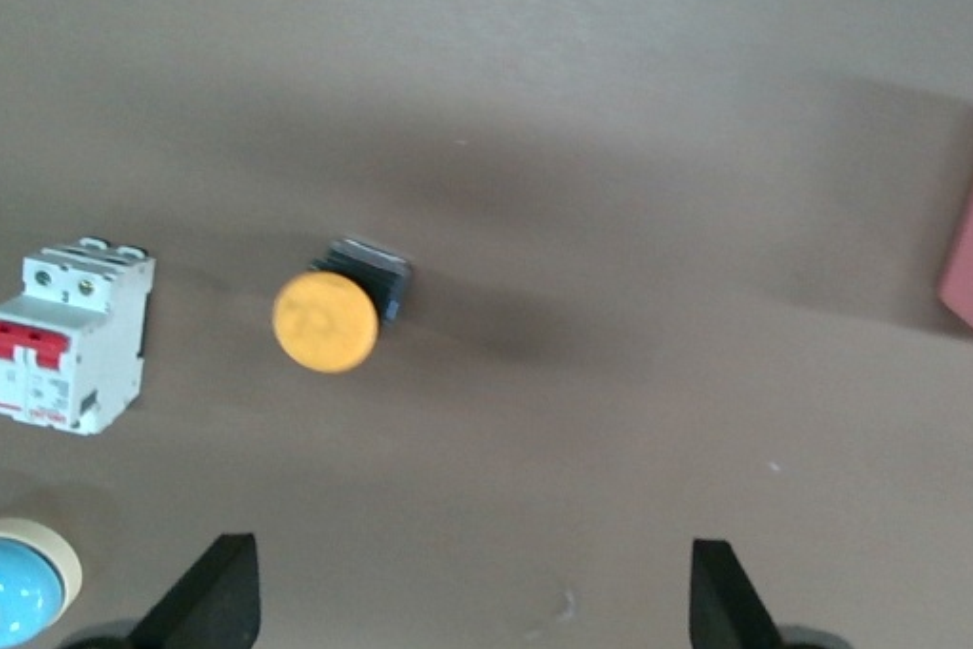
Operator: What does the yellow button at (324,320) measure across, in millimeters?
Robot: 39
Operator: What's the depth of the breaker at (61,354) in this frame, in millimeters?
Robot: 289
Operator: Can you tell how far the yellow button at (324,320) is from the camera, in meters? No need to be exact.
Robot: 0.28
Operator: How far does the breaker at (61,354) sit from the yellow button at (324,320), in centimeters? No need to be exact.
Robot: 11
